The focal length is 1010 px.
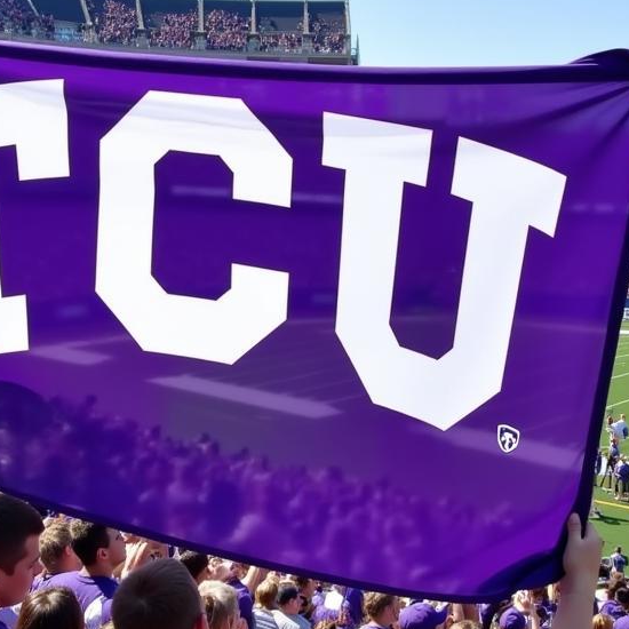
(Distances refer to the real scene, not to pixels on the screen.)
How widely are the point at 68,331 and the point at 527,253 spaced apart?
1350mm

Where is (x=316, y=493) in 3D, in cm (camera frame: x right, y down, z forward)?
(0, 47, 265)

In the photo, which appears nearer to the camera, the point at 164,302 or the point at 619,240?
the point at 619,240

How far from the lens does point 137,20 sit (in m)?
67.5

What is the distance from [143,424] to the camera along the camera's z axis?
2851 mm

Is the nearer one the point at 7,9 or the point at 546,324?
the point at 546,324

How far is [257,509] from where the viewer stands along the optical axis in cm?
269

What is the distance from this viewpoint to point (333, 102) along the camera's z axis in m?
2.64

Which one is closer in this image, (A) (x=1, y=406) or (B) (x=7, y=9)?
(A) (x=1, y=406)

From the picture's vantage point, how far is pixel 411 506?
8.35ft

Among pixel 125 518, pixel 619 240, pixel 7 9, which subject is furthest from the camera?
pixel 7 9

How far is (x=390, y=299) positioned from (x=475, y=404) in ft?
1.13

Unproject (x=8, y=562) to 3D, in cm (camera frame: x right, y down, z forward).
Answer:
(-79, 64, 257)

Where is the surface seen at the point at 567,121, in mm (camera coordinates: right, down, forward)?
(593, -453, 2422)

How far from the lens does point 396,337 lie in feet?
8.59

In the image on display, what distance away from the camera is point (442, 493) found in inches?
99.1

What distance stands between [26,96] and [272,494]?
139 cm

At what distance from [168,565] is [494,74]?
139cm

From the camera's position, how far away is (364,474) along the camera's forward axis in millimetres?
2607

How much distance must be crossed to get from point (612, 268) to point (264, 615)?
135 inches

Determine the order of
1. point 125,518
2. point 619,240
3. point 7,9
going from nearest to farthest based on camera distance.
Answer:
point 619,240
point 125,518
point 7,9

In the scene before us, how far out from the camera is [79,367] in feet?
9.68

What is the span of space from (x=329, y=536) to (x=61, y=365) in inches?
37.9
